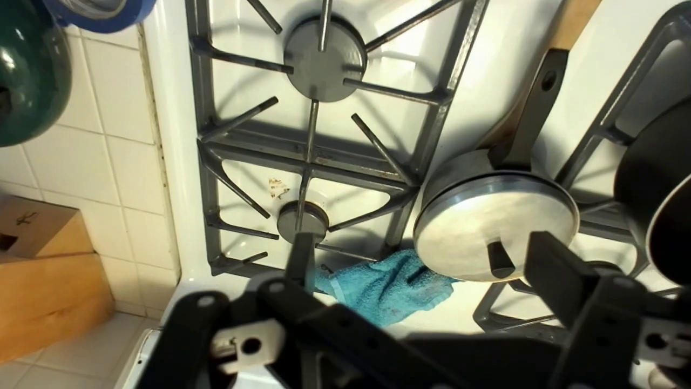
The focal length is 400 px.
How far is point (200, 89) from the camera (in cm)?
41.2
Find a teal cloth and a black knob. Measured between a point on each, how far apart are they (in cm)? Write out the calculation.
Teal cloth: at (392, 294), depth ≈ 49.4 cm
Black knob: at (501, 261), depth ≈ 36.6 cm
Offset across the image ≈ 10.6 cm
Depth offset = 49.4 − 36.6 = 12.8 cm
Straight-line distance = √(offset across the image² + depth offset²) = √(10.6² + 12.8²) = 16.6 cm
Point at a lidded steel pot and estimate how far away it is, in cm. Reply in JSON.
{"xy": [475, 232], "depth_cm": 37.3}
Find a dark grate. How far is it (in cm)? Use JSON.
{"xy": [201, 91], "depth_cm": 41.4}
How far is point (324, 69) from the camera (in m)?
0.39
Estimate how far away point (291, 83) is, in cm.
39.8
